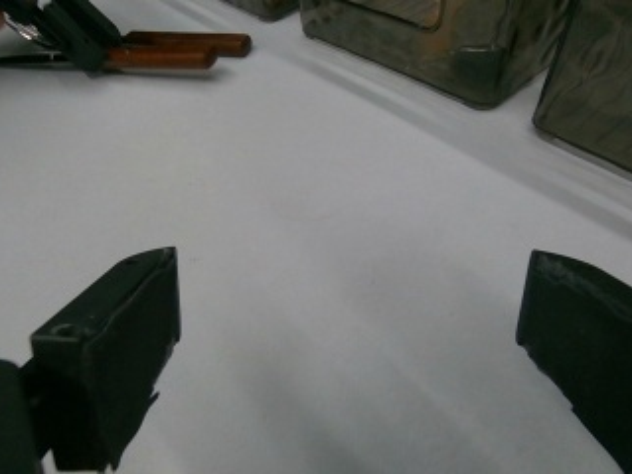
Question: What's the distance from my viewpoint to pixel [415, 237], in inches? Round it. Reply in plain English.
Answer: From where the picture was taken, pixel [415, 237] is about 7 in away.

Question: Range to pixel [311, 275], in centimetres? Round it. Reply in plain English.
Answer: Measured from the camera, pixel [311, 275] is 16 cm away.

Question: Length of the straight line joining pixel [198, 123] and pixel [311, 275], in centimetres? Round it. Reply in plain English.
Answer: The real-world distance between pixel [198, 123] and pixel [311, 275] is approximately 13 cm.

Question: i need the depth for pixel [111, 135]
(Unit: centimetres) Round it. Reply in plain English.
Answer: From the viewpoint of this photo, pixel [111, 135] is 24 cm away.

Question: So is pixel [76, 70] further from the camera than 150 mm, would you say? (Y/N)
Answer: Y

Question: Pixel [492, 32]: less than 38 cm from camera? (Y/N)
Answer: Y

